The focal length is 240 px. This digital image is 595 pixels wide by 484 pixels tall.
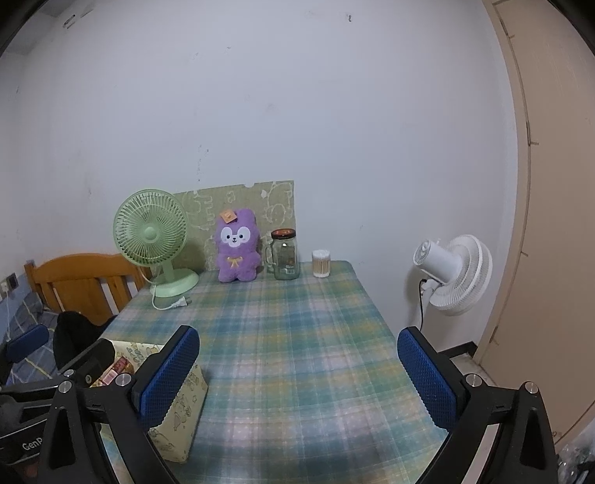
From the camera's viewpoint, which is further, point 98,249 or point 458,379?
point 98,249

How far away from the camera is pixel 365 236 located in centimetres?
81.7

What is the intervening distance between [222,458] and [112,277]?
85.4 centimetres

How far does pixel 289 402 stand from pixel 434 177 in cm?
84.8

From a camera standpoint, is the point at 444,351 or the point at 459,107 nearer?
the point at 459,107

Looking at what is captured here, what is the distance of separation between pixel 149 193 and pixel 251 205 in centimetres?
32.8

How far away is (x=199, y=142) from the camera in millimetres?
676

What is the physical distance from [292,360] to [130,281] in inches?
29.97

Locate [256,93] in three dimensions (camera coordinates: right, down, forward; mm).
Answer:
(-128, -469, 644)

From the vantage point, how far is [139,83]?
571 millimetres

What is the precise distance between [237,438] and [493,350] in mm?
1376

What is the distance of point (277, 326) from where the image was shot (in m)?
0.501

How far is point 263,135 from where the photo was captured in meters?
0.691

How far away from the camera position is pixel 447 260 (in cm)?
65.7

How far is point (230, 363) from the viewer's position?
39.3 centimetres

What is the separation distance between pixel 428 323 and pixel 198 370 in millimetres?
1047

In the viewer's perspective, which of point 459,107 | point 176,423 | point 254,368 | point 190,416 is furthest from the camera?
point 459,107

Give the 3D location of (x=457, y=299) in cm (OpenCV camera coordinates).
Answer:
(49.7, 16.7, 61.3)

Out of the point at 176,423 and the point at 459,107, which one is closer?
the point at 176,423

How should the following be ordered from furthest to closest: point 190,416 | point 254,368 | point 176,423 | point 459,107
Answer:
point 459,107 > point 254,368 > point 190,416 > point 176,423

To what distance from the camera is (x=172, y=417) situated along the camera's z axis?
202 mm

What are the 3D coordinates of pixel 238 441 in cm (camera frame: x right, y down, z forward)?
(-8.2, 27.2, 23.9)

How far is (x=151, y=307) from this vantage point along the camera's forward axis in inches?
22.72
